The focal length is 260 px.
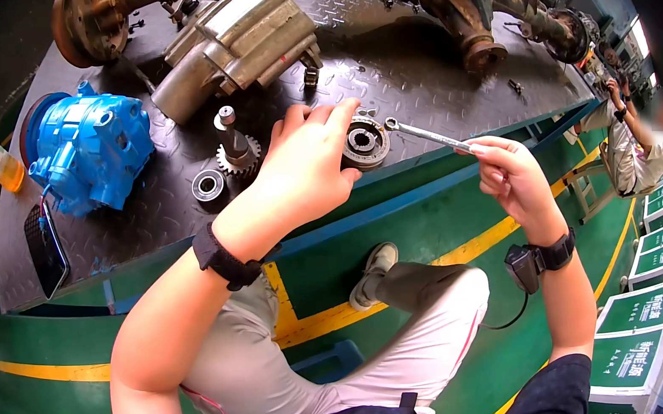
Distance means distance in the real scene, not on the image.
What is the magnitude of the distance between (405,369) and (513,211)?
1.262ft

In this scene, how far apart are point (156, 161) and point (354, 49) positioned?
1.217 ft

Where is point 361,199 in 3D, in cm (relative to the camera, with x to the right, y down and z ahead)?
(10.4, -2.4, 89.7)

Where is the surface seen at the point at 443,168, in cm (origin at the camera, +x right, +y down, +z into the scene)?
(54.3, -18.5, 116.8)

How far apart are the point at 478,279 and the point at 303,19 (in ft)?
1.832

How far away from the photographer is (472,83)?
1.406 feet

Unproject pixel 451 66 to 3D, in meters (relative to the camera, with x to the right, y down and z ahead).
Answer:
(0.253, -0.291, 0.443)

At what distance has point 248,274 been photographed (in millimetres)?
201

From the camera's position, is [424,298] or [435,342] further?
[424,298]

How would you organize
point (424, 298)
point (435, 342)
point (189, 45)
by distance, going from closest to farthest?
point (189, 45) < point (435, 342) < point (424, 298)

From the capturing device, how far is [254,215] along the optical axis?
0.191 meters

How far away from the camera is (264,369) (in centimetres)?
25.3

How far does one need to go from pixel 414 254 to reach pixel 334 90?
0.833m

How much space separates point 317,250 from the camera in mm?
953

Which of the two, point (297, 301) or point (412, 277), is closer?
point (412, 277)

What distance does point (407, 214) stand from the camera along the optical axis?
108.5cm

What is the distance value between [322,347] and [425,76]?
2.806ft

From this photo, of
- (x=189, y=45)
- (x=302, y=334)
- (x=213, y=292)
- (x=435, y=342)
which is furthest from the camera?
(x=302, y=334)

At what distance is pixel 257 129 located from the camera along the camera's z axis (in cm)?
30.2

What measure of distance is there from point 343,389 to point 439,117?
20.97 inches

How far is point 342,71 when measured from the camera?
1.213ft

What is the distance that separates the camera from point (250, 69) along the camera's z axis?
21.0cm
